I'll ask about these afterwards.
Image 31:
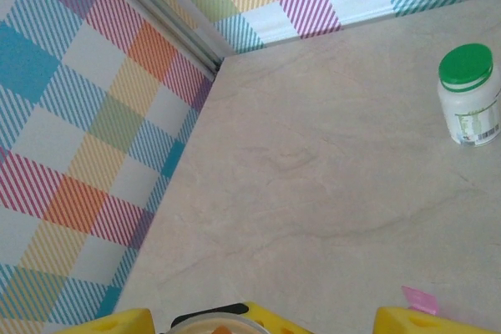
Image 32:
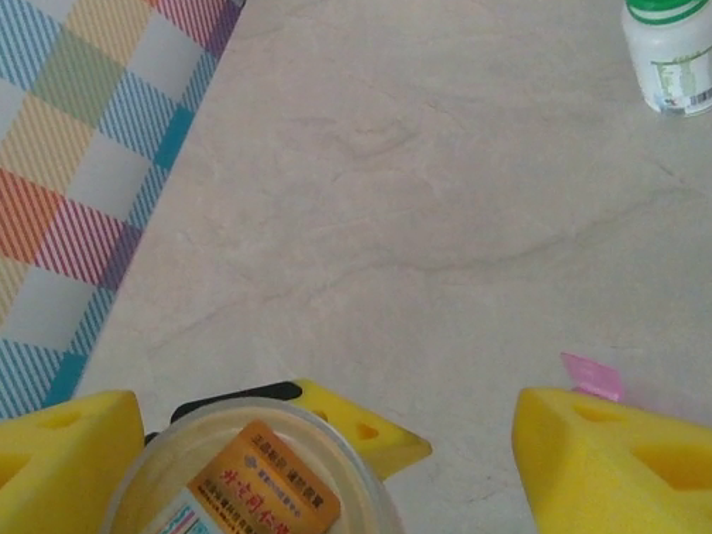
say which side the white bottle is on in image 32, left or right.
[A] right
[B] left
A
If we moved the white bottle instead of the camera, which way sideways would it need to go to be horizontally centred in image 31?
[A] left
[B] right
A
